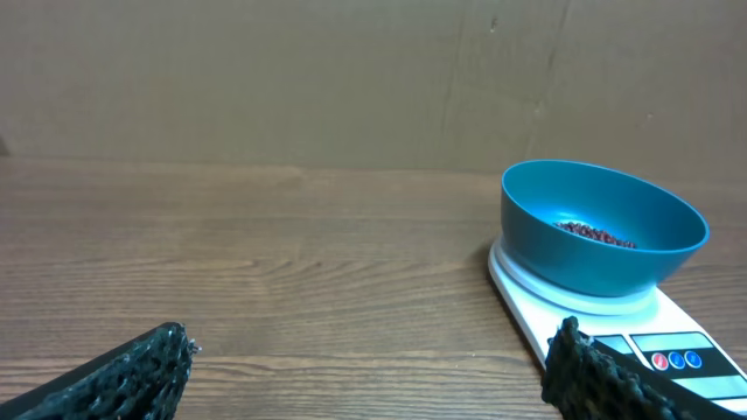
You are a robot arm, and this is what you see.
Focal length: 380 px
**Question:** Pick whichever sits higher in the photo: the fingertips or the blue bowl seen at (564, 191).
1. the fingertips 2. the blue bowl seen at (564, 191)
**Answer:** 2

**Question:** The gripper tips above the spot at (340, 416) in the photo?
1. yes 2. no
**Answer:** 1

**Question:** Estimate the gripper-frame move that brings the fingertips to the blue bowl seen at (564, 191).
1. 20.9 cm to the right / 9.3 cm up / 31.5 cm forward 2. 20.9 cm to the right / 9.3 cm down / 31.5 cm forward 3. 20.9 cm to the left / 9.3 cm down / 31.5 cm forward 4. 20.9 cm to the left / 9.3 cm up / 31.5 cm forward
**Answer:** 2

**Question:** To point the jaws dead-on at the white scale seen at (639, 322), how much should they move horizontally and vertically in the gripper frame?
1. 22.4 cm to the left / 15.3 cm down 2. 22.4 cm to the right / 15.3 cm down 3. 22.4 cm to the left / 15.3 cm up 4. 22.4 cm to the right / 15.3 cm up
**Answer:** 2

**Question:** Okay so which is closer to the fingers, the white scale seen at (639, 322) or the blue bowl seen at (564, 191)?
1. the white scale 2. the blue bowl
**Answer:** 1

